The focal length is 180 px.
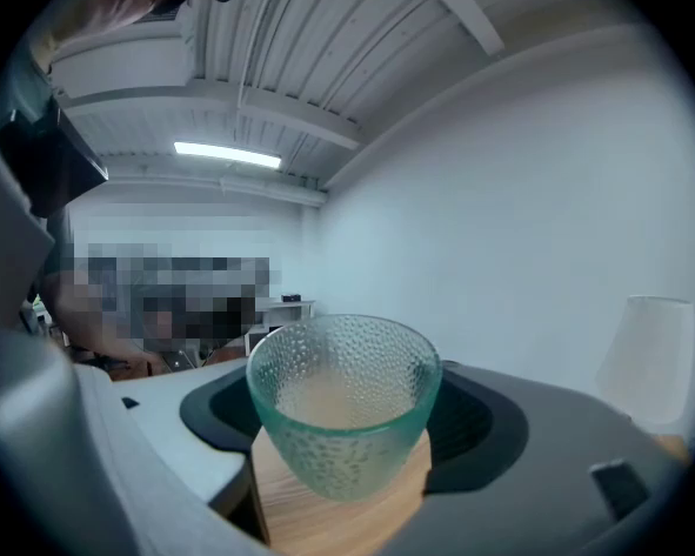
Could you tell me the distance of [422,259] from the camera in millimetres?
1174

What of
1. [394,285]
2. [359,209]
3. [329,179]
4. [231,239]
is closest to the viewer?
[394,285]

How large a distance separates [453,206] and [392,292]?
773mm

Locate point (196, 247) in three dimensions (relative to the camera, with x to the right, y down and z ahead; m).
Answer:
(-2.312, -0.457, 2.238)

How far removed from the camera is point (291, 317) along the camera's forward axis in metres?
2.975

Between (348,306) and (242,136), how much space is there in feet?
7.886

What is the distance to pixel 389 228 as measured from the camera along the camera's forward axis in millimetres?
1429

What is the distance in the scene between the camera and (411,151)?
3.863 ft

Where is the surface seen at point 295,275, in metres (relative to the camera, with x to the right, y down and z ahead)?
(-0.884, -0.038, 2.984)

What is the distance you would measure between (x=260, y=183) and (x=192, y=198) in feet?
4.272

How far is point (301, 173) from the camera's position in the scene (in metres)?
2.599

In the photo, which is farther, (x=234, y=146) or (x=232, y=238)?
(x=232, y=238)

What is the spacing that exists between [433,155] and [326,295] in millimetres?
1974

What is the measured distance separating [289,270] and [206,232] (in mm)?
1489

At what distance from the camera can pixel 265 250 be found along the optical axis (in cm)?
273.5

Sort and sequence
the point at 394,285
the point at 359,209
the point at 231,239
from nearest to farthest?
the point at 394,285 → the point at 359,209 → the point at 231,239

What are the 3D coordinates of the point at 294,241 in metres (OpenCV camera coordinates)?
(-0.903, -0.621, 2.943)

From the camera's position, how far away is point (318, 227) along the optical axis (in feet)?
8.765

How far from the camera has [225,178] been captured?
1.747 meters

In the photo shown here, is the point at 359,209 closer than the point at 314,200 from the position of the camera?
Yes

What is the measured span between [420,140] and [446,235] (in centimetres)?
77.3

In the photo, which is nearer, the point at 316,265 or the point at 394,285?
the point at 394,285

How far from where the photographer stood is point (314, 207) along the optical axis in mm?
2765
